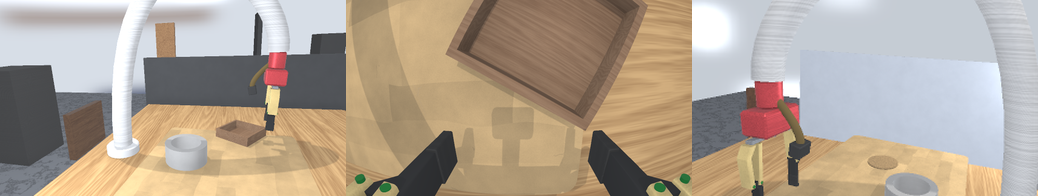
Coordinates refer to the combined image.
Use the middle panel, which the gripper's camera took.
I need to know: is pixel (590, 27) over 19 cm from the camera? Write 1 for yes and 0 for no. 0
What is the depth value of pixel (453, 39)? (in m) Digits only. 0.108
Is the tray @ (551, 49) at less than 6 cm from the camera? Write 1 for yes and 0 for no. 0
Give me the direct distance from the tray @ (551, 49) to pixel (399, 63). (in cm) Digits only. 14.0
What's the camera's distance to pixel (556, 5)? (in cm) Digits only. 12.3
